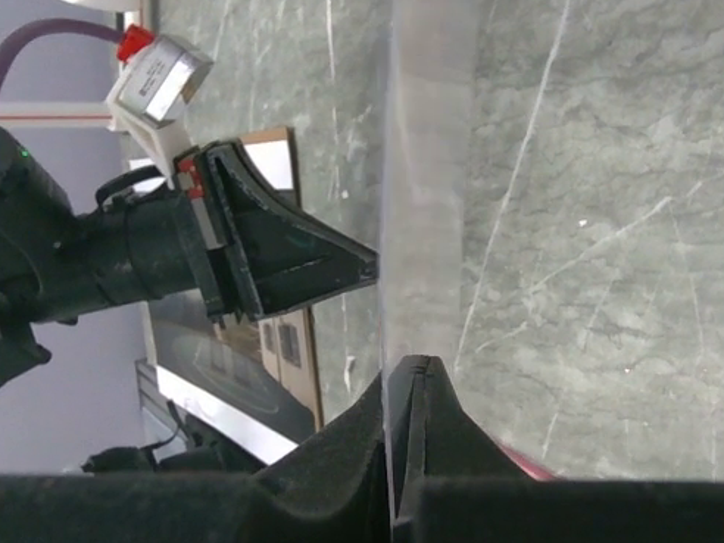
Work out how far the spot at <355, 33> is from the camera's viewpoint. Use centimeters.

42.2 cm

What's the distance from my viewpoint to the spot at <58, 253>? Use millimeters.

355 mm

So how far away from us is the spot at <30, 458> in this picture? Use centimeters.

88.8 cm

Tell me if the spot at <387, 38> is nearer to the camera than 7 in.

nope

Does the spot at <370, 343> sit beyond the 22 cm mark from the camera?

yep

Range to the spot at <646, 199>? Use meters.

0.268 m

